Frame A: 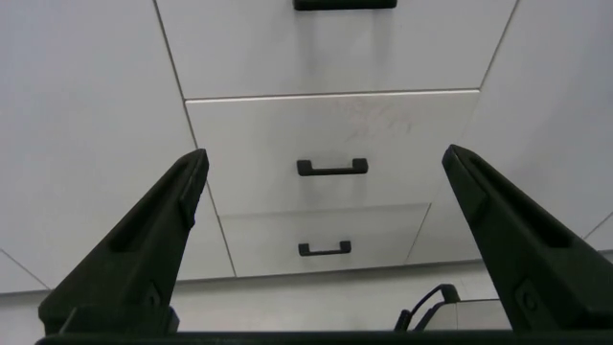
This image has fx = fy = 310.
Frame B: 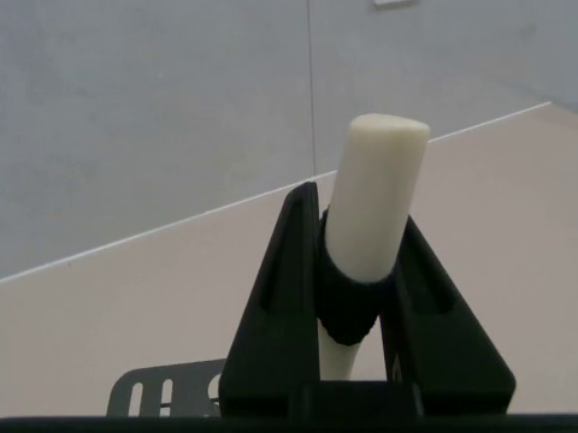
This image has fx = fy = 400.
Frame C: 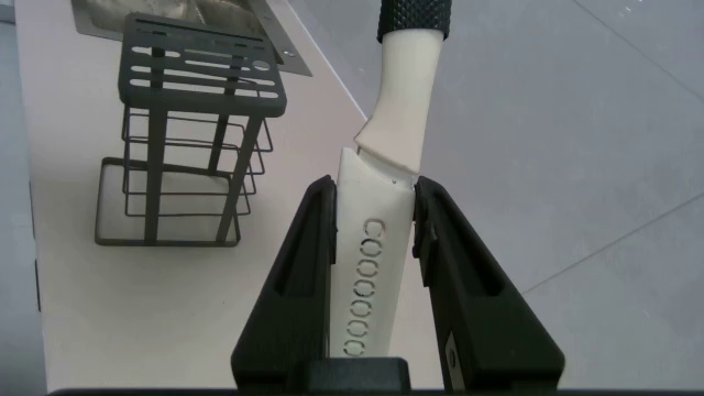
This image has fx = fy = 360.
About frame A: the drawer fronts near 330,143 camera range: 429 millimetres.
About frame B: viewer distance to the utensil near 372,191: 70 millimetres.
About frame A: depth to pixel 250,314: 676 millimetres.
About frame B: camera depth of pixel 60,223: 529 millimetres.
